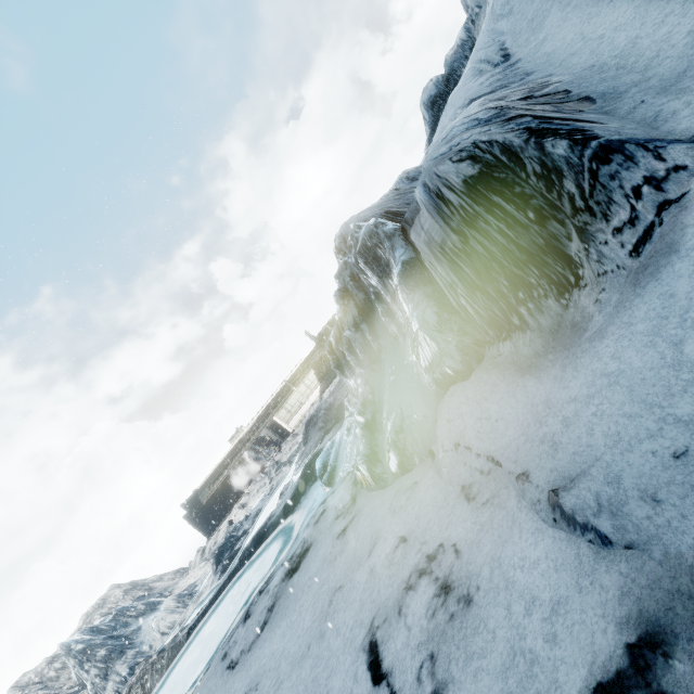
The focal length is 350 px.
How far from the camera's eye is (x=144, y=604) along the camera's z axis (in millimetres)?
26844

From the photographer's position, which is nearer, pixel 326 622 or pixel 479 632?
pixel 479 632

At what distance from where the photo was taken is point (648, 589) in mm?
2211

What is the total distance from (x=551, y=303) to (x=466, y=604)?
11.6 feet

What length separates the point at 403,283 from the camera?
646 centimetres

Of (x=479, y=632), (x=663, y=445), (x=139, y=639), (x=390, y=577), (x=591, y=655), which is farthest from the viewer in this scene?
(x=139, y=639)

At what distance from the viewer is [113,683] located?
2148cm

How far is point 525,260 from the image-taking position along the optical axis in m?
4.39

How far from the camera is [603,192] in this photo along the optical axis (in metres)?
3.51

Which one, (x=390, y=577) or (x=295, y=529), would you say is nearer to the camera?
(x=390, y=577)

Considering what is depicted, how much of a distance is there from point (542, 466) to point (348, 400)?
852 cm

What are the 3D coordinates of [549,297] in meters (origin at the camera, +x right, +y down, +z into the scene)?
(2.56, -0.62, 4.39)

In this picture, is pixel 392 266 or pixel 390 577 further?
pixel 392 266

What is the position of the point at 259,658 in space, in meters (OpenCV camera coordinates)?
(-1.82, 6.52, 7.25)

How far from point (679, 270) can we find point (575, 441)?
5.69 ft

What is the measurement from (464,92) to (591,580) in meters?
8.89

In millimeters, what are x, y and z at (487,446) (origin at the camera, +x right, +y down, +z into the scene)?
(1967, 1389, 4859)

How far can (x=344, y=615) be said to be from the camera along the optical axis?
545 cm

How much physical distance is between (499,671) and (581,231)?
419 cm

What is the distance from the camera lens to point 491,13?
9.24m

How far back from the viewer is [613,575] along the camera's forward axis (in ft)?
8.16

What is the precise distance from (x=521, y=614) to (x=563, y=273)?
3547 millimetres

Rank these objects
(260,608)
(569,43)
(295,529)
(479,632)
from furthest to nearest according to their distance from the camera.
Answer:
(295,529) > (260,608) > (569,43) > (479,632)
